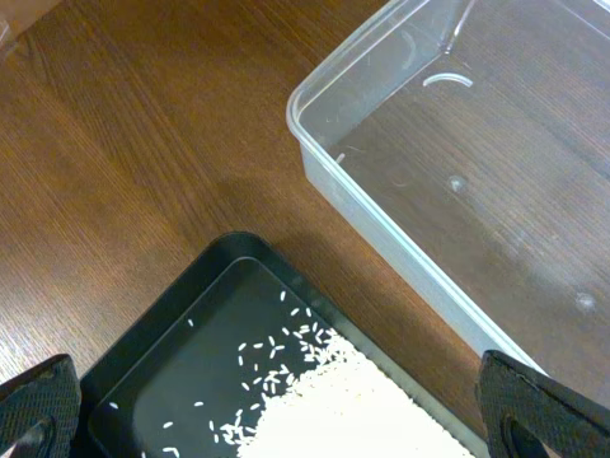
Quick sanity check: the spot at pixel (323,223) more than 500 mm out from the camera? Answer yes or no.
No
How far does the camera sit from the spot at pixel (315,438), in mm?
274 mm from the camera.
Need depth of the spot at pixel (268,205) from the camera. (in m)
0.316 m or so.
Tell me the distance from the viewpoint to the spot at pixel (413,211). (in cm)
The spot at pixel (413,211) sits about 31.3 cm away.
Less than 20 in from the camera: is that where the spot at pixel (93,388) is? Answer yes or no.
Yes
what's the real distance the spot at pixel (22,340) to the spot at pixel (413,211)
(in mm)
Around 305 mm.
